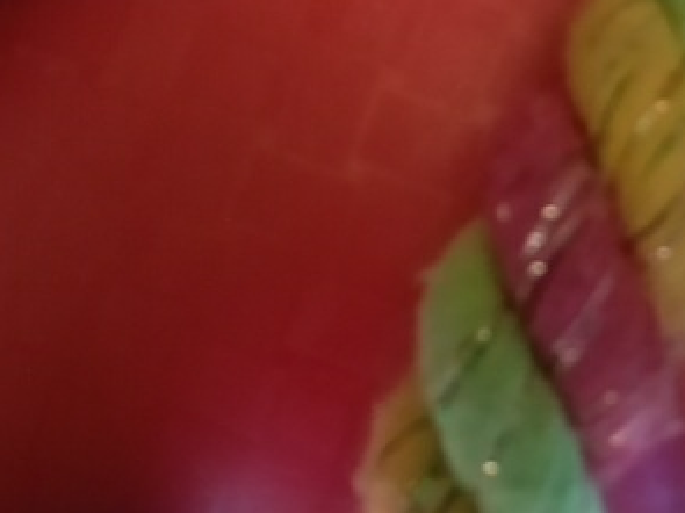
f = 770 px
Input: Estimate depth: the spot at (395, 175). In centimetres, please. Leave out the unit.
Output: 6.1
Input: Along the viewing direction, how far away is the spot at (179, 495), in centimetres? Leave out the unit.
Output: 6.3
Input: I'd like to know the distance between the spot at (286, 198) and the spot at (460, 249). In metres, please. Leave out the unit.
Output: 0.018
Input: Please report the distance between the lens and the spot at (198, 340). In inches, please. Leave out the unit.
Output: 2.5
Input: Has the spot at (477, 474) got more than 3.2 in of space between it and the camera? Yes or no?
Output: No.
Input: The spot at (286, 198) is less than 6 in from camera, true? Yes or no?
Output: Yes.
